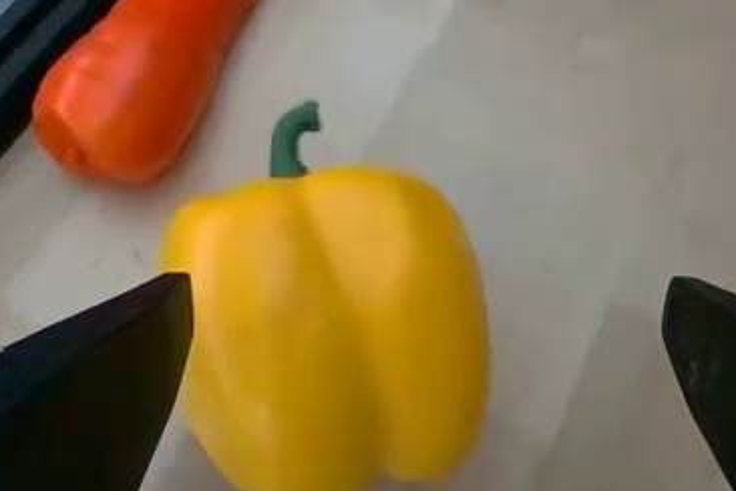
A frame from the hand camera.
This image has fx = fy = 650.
- Please give the three-axis offset from the jaws to the orange carrot @ (159, 45). Tell me briefly.
- You'd move 7.3 centimeters to the left, 3.1 centimeters up and 9.6 centimeters forward.
- How far is the yellow pepper @ (328, 326) laterally from where the fingertips are? Tell me briefly.
- It's 1.9 centimeters to the left.
- From the fingertips, how far forward (along the gripper axis) is the yellow pepper @ (328, 326)? Tell me briefly.
- 1.8 centimeters or so.
